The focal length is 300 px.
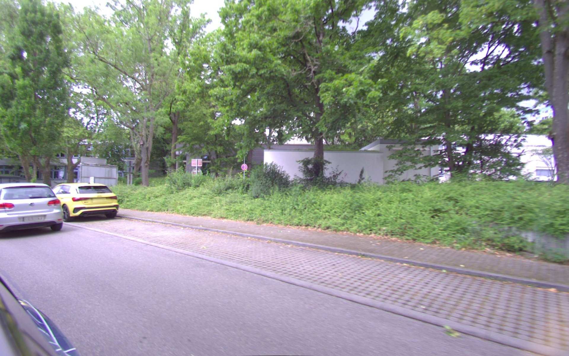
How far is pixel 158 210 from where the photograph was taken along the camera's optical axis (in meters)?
13.9

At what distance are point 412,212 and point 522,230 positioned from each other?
2.27m

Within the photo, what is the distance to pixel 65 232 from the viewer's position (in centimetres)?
868

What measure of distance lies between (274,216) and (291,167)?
6.40 metres

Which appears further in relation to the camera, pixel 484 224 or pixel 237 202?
pixel 237 202

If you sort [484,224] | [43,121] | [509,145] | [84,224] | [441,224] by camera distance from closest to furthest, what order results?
[484,224], [441,224], [84,224], [509,145], [43,121]

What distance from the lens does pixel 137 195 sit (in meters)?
16.0

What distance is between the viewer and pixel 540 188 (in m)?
6.16

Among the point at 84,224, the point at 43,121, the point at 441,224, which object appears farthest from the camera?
the point at 43,121

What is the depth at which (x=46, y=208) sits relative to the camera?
7978 millimetres

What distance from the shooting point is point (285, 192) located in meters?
11.1

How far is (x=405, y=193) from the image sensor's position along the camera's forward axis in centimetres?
839

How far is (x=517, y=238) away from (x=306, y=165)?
1106 centimetres

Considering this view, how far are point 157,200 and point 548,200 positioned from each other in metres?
14.3

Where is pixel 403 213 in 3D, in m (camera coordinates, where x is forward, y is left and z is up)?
(7.59, -3.18, -0.90)

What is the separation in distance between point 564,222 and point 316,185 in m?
7.91

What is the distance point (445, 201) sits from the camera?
7.50 meters

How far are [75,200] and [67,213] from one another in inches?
104

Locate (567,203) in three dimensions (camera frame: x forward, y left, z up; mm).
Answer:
(5126, -4993, -446)

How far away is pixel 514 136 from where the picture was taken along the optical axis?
424 inches

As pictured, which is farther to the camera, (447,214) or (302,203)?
(302,203)

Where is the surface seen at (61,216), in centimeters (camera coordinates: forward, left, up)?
(823, 607, -107)

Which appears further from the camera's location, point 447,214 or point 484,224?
point 447,214
